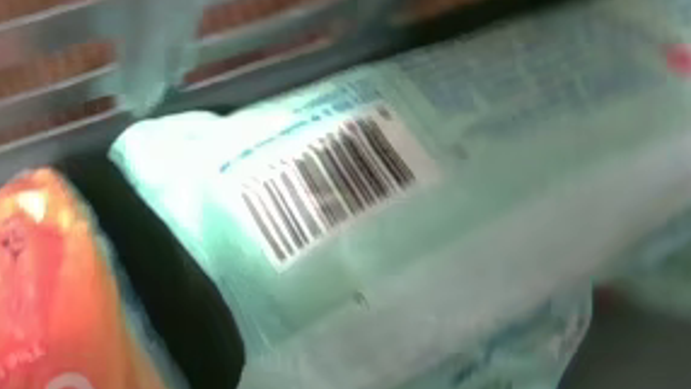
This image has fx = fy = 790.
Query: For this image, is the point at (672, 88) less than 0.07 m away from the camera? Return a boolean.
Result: False
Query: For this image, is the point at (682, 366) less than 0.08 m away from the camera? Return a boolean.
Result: False
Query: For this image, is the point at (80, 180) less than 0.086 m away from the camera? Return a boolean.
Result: False
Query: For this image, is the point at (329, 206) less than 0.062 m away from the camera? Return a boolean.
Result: False
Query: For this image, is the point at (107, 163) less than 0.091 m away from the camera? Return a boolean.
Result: False
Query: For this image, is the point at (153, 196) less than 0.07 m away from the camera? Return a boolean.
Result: False
